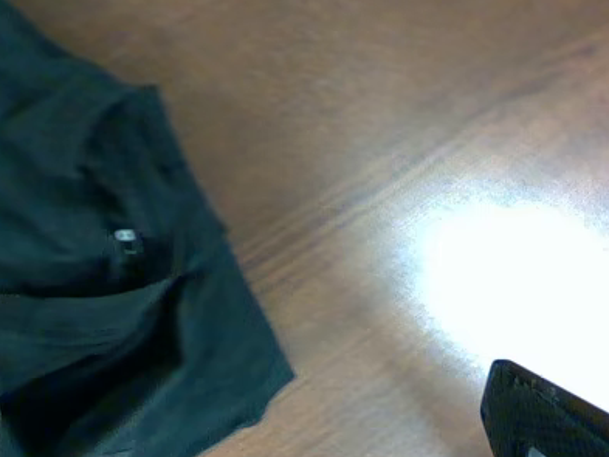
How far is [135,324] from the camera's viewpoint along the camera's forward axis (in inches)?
10.46

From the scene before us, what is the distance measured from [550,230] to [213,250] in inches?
10.00

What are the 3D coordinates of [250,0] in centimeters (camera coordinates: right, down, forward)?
(-3.6, -15.1, 32.5)

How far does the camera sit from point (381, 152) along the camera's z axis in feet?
1.167

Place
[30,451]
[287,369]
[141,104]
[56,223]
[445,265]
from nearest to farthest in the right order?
[30,451] → [56,223] → [141,104] → [287,369] → [445,265]

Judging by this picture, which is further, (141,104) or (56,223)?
(141,104)

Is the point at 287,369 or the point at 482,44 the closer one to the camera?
the point at 287,369

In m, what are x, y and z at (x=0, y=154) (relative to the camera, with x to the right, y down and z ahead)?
(-0.161, -0.039, 0.249)

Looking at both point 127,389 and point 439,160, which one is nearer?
point 127,389

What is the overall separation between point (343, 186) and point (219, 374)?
0.147 metres

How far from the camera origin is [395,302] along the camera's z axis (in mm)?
363

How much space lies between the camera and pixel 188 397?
29.2 centimetres

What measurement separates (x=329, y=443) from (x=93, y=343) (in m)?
0.184

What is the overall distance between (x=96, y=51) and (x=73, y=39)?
0.016m

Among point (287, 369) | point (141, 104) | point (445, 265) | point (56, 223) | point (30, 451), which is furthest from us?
point (445, 265)

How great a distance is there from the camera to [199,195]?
31.1 centimetres

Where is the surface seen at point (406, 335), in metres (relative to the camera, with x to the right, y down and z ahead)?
(0.070, 0.075, 0.367)

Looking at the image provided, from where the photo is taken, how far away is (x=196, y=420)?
0.984 feet

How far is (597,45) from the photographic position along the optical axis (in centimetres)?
40.0

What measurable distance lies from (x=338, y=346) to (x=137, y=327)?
14.5cm

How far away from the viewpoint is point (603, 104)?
40.3 cm

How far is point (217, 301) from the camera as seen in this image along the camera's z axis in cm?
30.4

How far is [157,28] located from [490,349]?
12.72 inches
